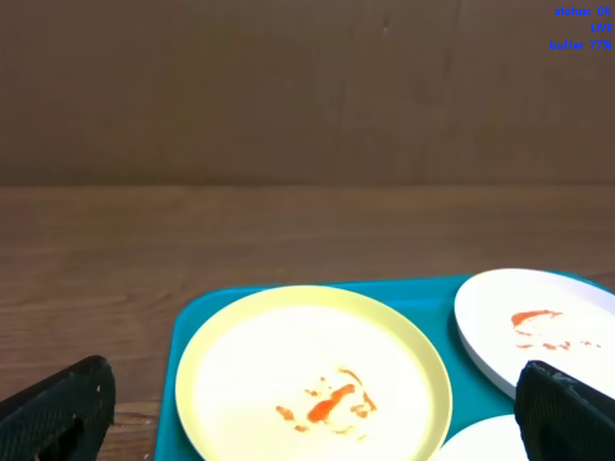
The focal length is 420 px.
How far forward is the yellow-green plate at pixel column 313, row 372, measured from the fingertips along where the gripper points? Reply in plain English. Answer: 0.160 m forward.
